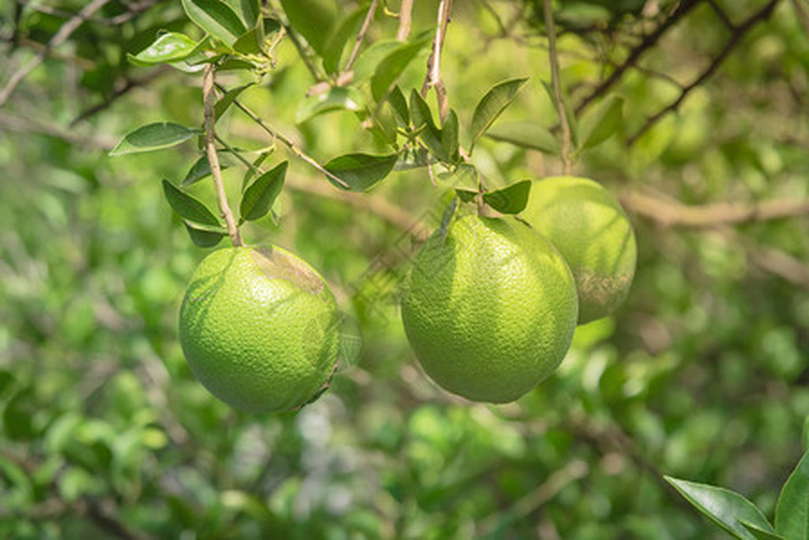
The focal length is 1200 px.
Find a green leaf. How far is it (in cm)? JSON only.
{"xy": [154, 137], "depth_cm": 52.9}
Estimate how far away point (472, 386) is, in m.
0.537
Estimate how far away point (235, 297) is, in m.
0.537
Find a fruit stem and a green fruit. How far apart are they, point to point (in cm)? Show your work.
Fruit stem: pixel (213, 153), depth: about 51.1 cm
Green fruit: pixel (489, 308), depth: about 53.1 cm
Offset across the image: about 13.6 cm
Depth offset = 53.1 - 51.1 = 2.0 cm
Total distance = sqrt(offset across the image^2 + depth offset^2) = sqrt(13.6^2 + 2.0^2) = 13.7 cm
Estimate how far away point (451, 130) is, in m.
0.514
